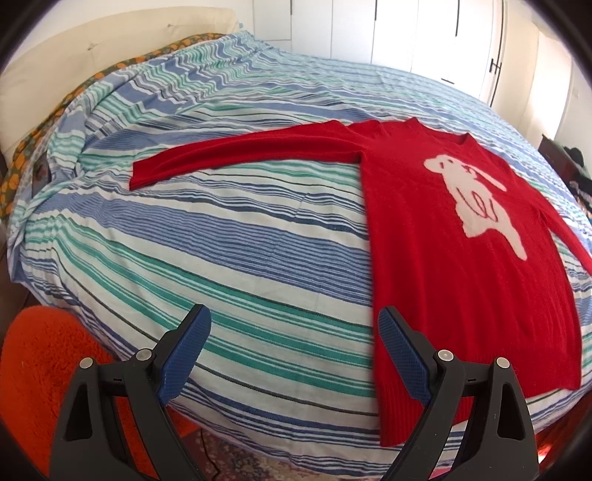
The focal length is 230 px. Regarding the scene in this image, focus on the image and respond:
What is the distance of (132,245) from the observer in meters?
0.182

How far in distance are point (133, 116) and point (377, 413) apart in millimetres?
680

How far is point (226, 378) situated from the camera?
0.409 ft

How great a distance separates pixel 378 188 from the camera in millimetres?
236

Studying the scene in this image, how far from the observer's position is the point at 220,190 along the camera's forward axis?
0.243m

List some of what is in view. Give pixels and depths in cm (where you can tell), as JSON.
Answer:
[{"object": "white animal motif", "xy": [474, 200], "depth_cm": 23.0}, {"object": "red sweater", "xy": [444, 259], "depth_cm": 17.2}, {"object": "cream headboard", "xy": [93, 48]}, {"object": "orange shaggy rug", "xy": [41, 370]}]

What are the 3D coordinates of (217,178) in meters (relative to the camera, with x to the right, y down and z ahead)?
(-0.094, -0.081, 0.261)

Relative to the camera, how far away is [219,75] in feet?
1.962

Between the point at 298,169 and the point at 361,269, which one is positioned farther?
the point at 298,169

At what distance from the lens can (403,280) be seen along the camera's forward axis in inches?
6.35

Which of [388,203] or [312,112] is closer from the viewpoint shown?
[388,203]

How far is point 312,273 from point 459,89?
2.571 metres

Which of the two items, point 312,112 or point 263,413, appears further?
point 312,112

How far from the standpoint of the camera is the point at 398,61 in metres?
1.475

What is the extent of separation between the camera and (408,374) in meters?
0.073

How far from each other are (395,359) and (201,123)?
47.5cm

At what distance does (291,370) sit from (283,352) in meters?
0.014

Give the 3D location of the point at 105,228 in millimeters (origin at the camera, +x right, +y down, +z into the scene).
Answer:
(-219, -18, 199)
